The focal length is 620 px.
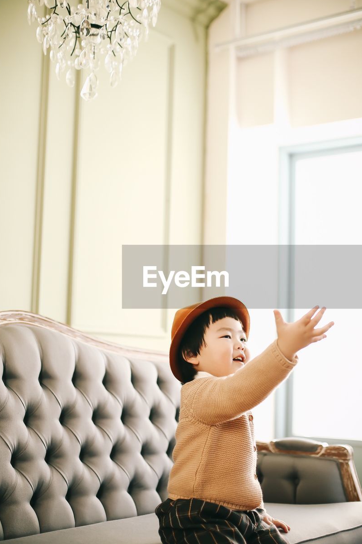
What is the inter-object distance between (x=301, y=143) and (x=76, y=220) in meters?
1.78

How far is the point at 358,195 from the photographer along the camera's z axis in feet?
12.8

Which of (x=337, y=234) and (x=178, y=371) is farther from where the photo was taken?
(x=337, y=234)

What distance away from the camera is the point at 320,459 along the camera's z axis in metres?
2.56

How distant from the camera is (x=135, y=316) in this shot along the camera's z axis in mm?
3260

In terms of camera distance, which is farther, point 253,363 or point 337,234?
point 337,234

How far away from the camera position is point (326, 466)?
2515 millimetres

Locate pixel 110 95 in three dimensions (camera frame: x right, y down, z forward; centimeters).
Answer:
(-36, -90, 320)

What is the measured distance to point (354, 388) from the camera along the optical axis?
12.4ft

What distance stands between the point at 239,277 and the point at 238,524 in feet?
7.37

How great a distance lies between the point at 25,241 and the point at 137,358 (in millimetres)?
700

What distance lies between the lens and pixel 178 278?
11.6 feet

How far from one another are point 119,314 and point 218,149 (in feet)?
4.15

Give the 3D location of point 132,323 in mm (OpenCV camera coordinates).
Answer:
(-253, 266, 3236)

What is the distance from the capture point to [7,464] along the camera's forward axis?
6.23ft

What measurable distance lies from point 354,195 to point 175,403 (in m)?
1.98

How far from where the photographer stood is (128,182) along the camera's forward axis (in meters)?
3.27

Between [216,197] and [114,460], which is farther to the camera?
[216,197]

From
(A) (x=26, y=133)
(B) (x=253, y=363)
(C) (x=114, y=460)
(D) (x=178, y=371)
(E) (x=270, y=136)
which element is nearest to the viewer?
(B) (x=253, y=363)

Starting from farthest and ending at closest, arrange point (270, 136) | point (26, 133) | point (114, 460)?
point (270, 136) > point (26, 133) > point (114, 460)

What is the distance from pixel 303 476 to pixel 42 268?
4.63 ft

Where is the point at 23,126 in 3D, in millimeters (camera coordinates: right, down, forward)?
(-687, -635, 2734)

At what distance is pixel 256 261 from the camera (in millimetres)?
3890
